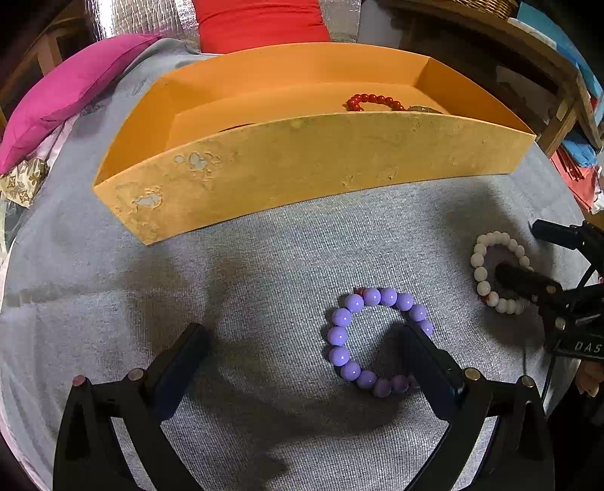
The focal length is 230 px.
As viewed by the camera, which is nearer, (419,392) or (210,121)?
(419,392)

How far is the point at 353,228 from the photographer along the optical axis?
0.133 m

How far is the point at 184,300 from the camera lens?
116 mm

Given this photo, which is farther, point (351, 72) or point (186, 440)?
point (351, 72)

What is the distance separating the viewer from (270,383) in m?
0.096

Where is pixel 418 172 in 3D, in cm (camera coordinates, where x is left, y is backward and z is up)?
(-8.2, -14.0, 6.2)

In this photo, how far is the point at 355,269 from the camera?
12.1 cm

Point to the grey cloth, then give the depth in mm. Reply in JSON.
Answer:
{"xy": [264, 264], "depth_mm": 125}

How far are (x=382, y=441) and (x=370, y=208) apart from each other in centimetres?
13.3

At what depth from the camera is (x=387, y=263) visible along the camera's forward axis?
12.2 cm

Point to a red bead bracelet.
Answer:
(373, 100)

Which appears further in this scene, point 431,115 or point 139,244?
point 139,244

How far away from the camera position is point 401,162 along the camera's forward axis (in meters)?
0.129

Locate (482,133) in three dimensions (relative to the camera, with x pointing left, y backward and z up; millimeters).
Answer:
(-131, -111, 91)

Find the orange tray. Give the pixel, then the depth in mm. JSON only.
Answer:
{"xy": [302, 166], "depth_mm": 116}

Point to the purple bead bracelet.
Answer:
(341,338)

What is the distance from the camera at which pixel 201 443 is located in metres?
0.081

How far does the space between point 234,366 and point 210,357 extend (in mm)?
14

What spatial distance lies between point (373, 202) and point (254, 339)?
0.108 metres

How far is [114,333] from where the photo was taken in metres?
0.104

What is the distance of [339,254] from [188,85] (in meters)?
0.259
